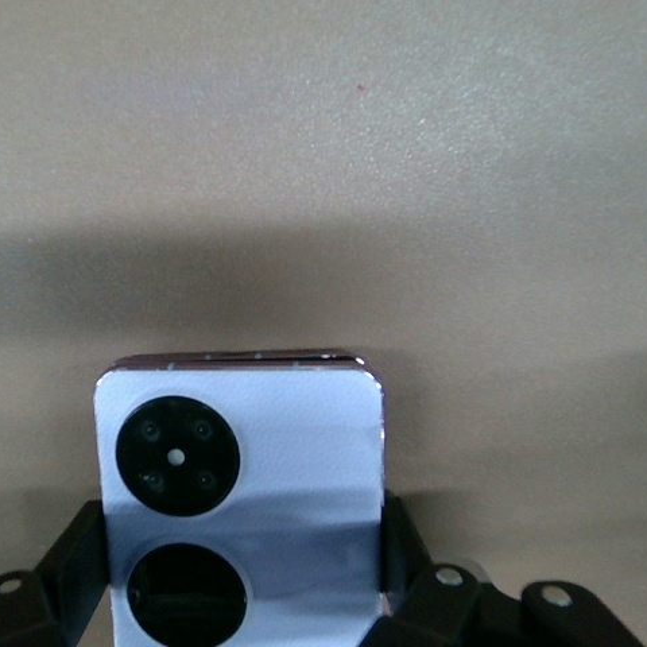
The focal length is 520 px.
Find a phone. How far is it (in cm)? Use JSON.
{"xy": [241, 458], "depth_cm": 12.6}
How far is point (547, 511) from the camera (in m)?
0.15
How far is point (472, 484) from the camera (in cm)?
15.2
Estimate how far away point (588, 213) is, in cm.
13.3
